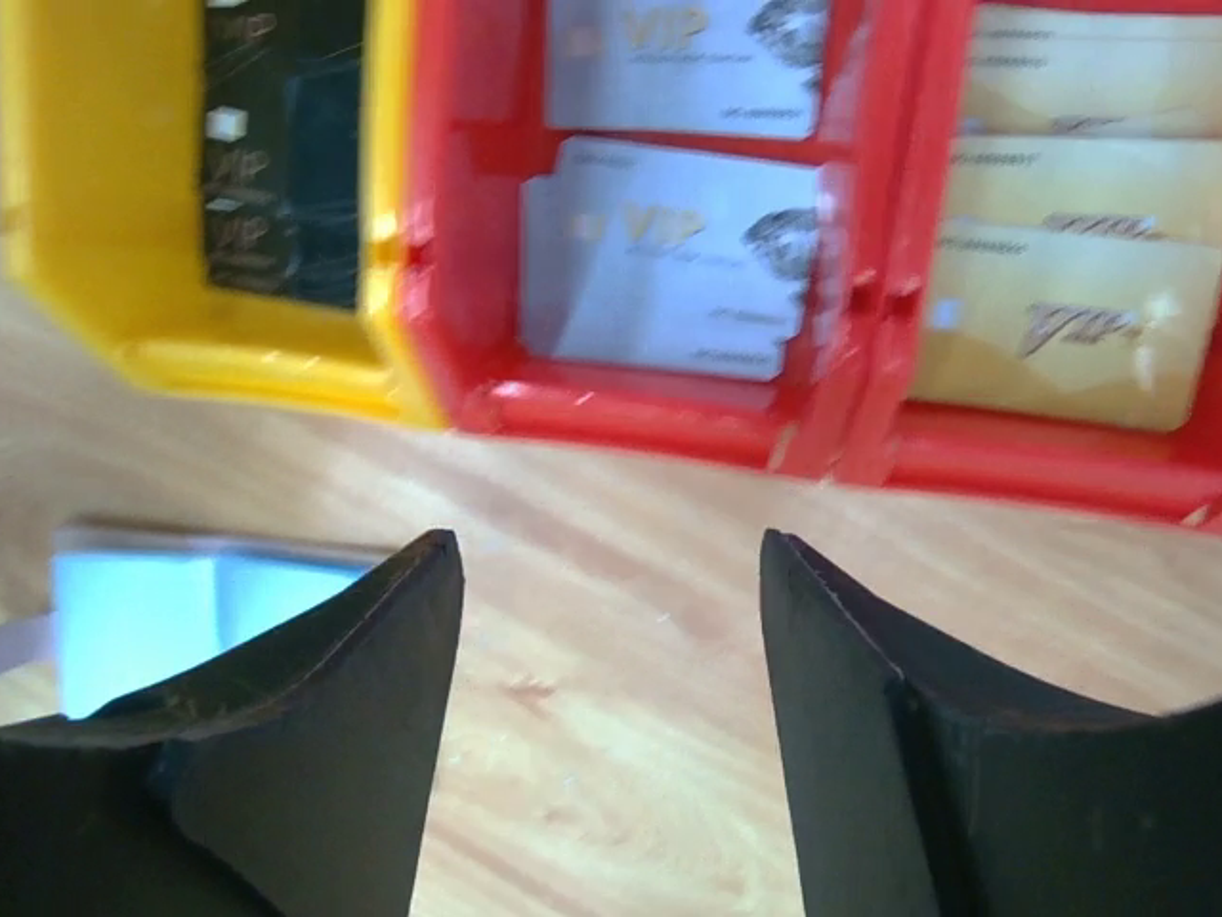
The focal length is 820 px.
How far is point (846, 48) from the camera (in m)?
0.24
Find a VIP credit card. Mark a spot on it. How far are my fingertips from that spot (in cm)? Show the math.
Where the fingertips would meet: pixel (575, 553), depth ≈ 14.9 cm
VIP credit card: pixel (709, 65), depth ≈ 25.6 cm
Ahead = object depth − fingertip depth = 25.6 − 14.9 = 10.7 cm
Right of the fingertips ≈ 3.8 cm
Down from the fingertips ≈ -14.0 cm
Distance = √(ahead² + right² + down²) = √(10.7² + 3.8² + (-14.0)²) = 18.0 cm
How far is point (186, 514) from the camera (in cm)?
32.8
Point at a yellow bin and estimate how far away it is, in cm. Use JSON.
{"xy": [96, 65], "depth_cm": 24.4}
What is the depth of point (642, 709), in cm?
31.0
